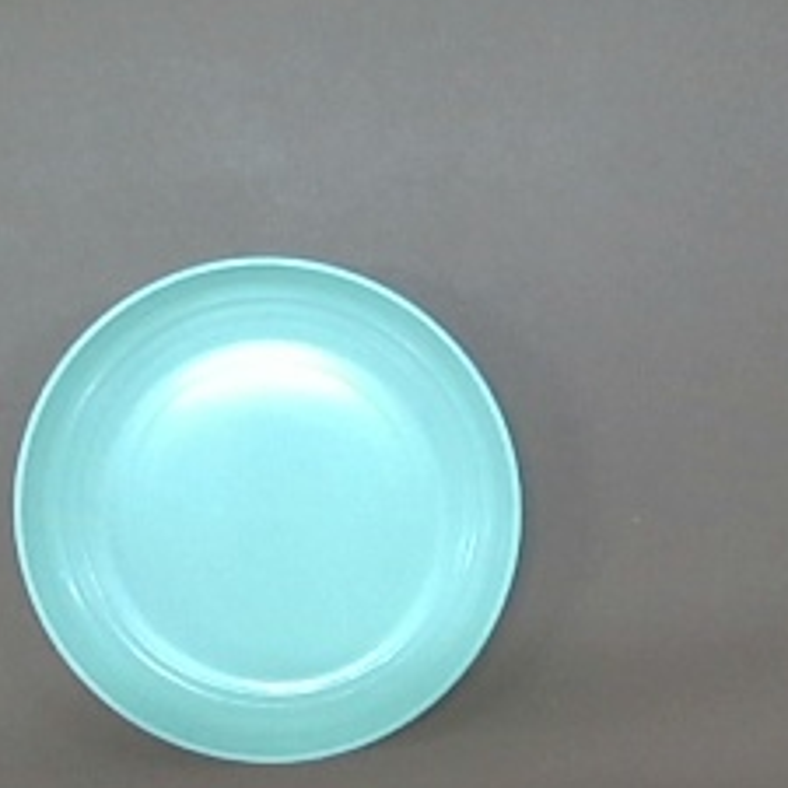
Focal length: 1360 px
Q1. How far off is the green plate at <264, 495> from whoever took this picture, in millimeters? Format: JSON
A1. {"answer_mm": 547}

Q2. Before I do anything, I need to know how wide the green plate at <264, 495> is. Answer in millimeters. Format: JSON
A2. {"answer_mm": 197}

